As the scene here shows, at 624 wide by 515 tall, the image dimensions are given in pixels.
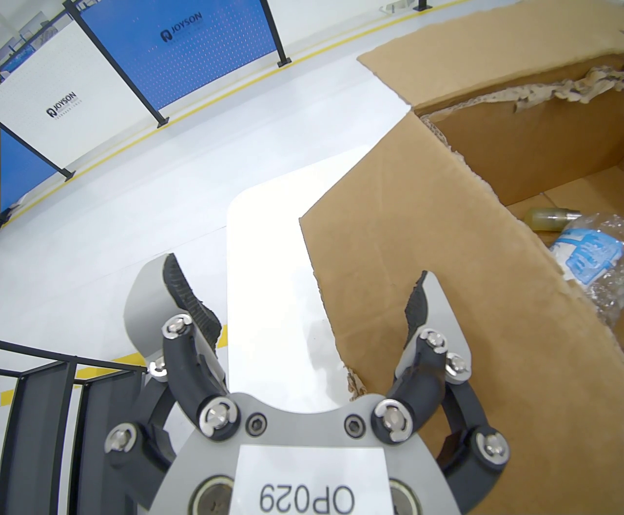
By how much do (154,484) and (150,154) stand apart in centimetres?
266.6

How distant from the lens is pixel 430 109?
0.15 meters

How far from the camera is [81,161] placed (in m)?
2.48

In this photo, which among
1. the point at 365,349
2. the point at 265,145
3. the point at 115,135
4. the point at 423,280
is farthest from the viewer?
the point at 115,135

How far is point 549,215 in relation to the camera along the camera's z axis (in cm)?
23.2

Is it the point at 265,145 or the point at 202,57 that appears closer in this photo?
the point at 265,145

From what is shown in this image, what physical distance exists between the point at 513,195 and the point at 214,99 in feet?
9.05

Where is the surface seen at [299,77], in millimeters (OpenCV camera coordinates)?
(-27, -1610, 1960)

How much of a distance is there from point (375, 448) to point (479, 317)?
82mm

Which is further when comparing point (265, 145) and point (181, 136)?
point (181, 136)

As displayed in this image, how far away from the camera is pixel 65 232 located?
1.92 m

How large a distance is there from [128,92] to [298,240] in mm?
2963

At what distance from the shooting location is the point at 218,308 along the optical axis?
1.14 metres

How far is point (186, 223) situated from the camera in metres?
1.49

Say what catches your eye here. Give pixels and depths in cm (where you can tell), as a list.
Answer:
- crumpled clear water bottle (586, 257)
- small yellowish vial (547, 218): 23.2 cm
- black metal rack (49, 429)

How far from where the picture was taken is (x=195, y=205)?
1.55m

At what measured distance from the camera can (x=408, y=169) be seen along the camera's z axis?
152 mm

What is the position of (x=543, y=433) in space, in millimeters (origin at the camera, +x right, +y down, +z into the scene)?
(100, 71, 85)
